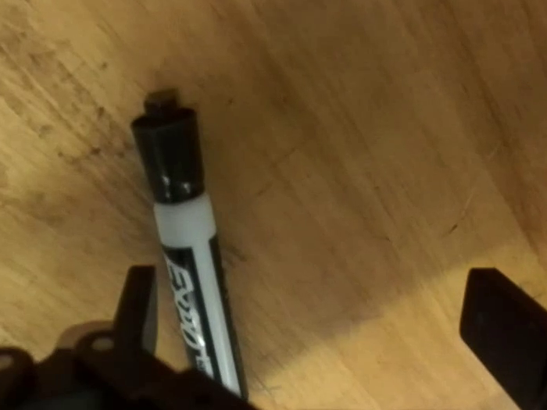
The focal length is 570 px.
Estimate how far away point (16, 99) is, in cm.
15.8
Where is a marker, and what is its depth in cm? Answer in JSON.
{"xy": [165, 128], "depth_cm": 14.9}
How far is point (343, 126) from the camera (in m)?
0.173
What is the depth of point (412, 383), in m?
0.216
